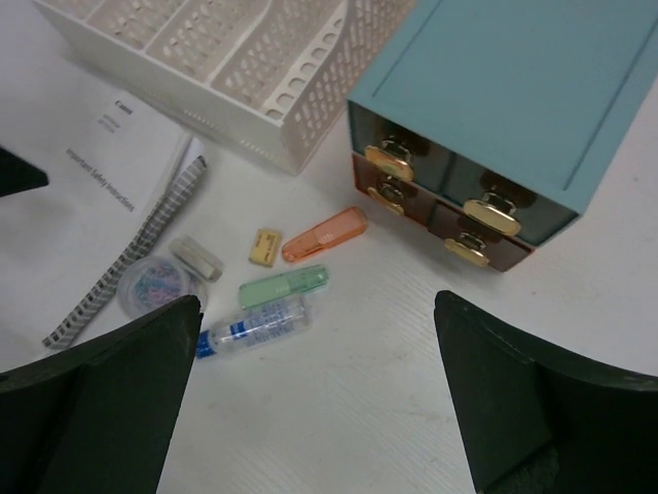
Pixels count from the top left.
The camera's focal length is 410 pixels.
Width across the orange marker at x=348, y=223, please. 2.5 cm.
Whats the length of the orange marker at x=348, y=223 8.6 cm.
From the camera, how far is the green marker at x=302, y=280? 37.5 cm.
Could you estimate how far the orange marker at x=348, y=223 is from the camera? 38.6 cm.
